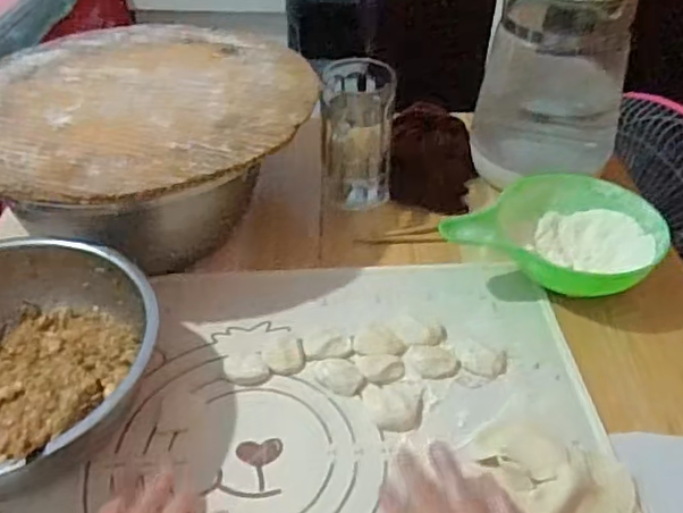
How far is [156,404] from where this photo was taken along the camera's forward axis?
0.53 metres

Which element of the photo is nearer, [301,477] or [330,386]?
[301,477]

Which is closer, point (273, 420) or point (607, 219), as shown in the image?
point (273, 420)

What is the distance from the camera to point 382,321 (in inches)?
23.66

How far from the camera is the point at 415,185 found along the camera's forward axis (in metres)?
0.76

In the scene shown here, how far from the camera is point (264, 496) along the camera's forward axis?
481 millimetres

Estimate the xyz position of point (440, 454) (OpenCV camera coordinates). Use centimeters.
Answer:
(6.5, 13.1, 46.2)

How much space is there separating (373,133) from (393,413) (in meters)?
0.31

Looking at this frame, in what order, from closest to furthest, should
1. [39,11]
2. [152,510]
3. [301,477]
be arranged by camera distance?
[152,510] → [301,477] → [39,11]

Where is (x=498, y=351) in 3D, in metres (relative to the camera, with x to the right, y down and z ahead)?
(0.131, 0.079, 0.582)

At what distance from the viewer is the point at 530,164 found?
771mm

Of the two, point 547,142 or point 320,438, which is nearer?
point 320,438

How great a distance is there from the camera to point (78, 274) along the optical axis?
1.867 feet

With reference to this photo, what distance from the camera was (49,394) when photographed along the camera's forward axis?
0.50 metres

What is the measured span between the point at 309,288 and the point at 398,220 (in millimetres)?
138

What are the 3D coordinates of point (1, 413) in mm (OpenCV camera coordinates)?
(-242, 112, 482)

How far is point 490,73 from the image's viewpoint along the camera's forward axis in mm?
756

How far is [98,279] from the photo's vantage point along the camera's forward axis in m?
0.57

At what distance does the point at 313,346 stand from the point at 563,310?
227mm

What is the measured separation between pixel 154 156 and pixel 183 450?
0.797ft

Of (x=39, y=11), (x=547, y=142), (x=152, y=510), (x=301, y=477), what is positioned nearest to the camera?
(x=152, y=510)

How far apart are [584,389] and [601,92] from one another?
12.44 inches

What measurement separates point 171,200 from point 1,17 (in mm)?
986
